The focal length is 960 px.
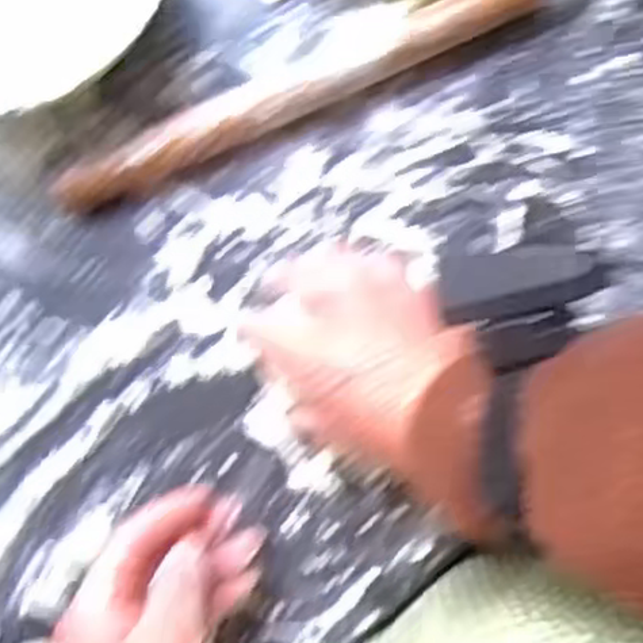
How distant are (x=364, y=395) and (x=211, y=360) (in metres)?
0.122

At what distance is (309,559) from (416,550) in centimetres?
5.6

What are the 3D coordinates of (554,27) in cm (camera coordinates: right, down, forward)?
(12.8, -16.1, 51.5)

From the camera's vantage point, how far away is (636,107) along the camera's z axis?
1.668ft

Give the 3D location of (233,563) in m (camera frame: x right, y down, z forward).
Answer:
(-0.043, 0.118, 0.485)

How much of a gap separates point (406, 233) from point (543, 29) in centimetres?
13.6

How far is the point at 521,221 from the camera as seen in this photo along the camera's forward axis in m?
0.511

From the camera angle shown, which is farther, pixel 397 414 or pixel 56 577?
pixel 56 577

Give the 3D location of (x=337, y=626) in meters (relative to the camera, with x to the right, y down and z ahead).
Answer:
(0.009, 0.156, 0.510)

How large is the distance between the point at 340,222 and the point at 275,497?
150 mm

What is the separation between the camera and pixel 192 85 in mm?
530

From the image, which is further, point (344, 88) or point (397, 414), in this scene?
point (344, 88)

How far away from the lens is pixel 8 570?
1.707ft

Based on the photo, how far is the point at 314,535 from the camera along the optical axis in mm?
515

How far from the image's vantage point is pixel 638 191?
506 millimetres

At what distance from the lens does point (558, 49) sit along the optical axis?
1.685 feet

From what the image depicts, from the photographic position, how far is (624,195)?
50.6 centimetres

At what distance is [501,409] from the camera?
37.5 centimetres

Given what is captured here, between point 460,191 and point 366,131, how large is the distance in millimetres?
61

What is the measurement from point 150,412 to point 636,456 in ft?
0.918
